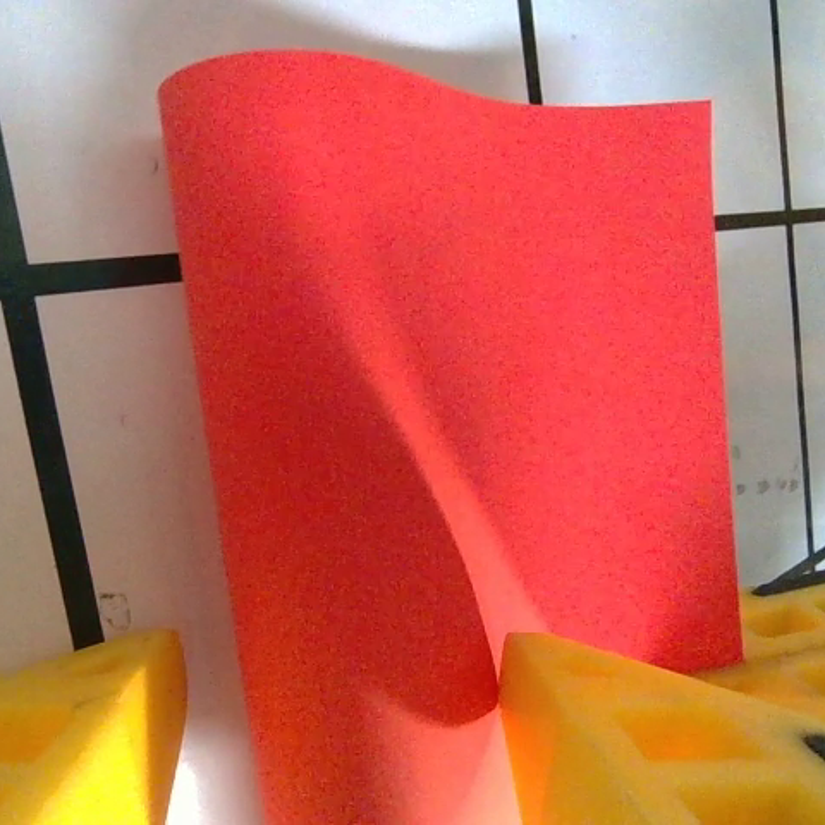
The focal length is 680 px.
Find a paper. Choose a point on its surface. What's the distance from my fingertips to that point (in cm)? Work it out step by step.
Where the fingertips would meet: pixel (340, 663), depth: about 9.4 cm
Paper: pixel (471, 329), depth: about 11.0 cm
Ahead = object depth - fingertip depth = 11.0 - 9.4 = 1.6 cm
Right of the fingertips: about 2.1 cm
Down from the fingertips: about -4.8 cm
Straight-line distance = sqrt(ahead^2 + right^2 + down^2) = sqrt(1.6^2 + 2.1^2 + (-4.8)^2) = 5.5 cm
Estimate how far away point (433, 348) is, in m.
0.106
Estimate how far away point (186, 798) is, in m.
0.097
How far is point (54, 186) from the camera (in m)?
0.085
